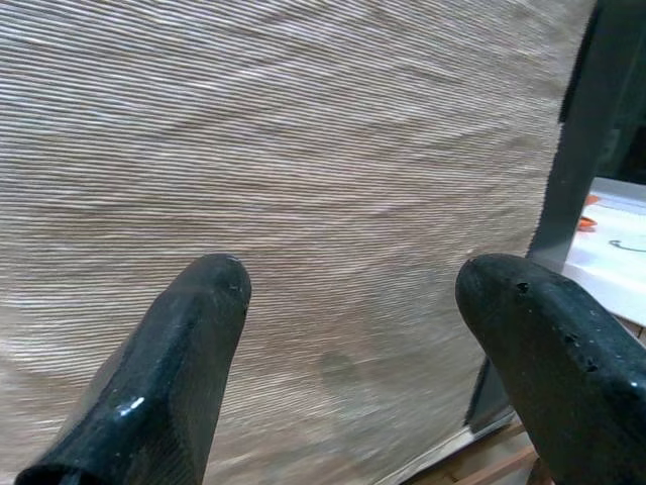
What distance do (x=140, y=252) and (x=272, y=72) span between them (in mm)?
81

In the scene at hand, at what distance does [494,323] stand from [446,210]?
5.59 inches

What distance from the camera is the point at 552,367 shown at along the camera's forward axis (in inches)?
2.65

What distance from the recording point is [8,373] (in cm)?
14.1

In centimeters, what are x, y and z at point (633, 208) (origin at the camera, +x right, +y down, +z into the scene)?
(66.4, -6.5, 85.8)

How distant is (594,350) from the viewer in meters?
0.060

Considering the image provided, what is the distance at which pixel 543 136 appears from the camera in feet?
0.820

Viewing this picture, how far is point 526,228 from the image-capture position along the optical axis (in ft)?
0.888

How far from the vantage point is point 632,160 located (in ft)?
2.825

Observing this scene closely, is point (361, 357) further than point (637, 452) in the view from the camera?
Yes

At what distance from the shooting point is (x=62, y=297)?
0.140 meters

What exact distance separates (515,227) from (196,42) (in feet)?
0.719

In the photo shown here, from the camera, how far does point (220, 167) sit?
0.150 m

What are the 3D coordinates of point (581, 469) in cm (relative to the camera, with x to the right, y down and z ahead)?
(4.1, 3.7, 6.4)

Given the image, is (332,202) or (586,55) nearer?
(332,202)

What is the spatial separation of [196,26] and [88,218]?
0.074 meters

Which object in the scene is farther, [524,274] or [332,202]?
[332,202]

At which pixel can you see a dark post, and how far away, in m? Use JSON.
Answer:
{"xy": [580, 130], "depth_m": 0.285}
